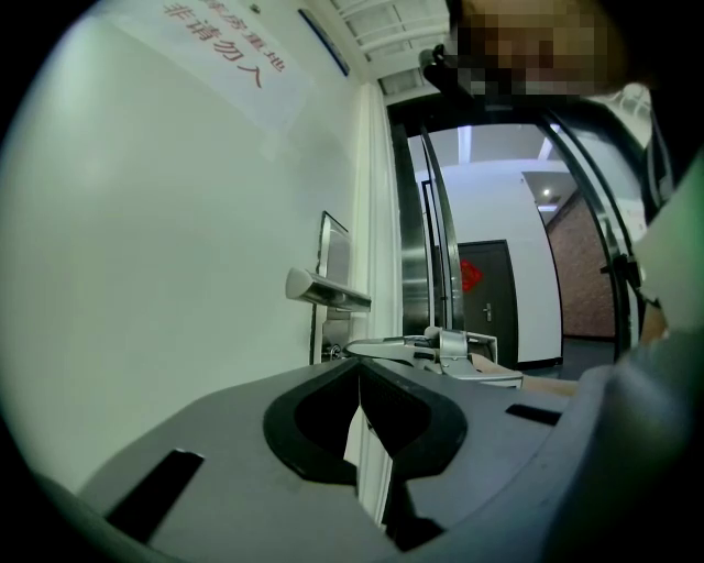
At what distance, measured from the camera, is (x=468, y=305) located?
3.38 meters

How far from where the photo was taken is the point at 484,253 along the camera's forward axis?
3.47m

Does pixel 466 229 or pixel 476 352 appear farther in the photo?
pixel 466 229

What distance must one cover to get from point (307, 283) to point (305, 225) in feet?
0.42

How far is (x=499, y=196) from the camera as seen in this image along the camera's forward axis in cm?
321.7

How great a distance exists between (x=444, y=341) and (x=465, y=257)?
14.549ft

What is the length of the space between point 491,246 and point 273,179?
191.34 inches

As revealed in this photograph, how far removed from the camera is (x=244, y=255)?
0.431ft

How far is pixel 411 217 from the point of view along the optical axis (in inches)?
27.55

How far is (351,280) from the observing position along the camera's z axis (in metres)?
0.28

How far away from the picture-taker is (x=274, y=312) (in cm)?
15.5

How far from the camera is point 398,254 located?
1.349 ft

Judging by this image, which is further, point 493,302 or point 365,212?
point 493,302

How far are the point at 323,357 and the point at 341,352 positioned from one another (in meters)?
0.04

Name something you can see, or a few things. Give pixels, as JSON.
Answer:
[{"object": "sign", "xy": [226, 55]}]

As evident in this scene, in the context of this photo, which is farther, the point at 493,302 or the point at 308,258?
the point at 493,302

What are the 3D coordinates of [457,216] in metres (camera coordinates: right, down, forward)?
(2.646, -1.660, 3.694)

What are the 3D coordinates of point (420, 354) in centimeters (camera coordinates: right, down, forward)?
(7.3, 8.1, 16.5)
